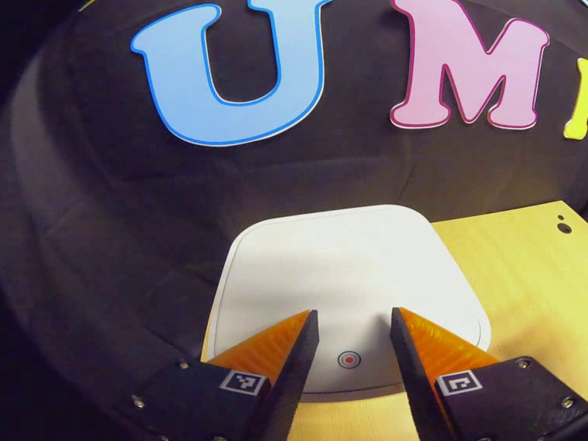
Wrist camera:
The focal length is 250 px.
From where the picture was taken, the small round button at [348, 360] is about 14.1 centimeters away.
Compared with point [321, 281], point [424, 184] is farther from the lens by 27.7 centimeters.
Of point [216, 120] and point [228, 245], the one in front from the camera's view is point [216, 120].
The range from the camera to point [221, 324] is 18.5 centimeters.
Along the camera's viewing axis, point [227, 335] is 17.5 centimeters out.
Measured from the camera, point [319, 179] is 47.4 centimeters away.
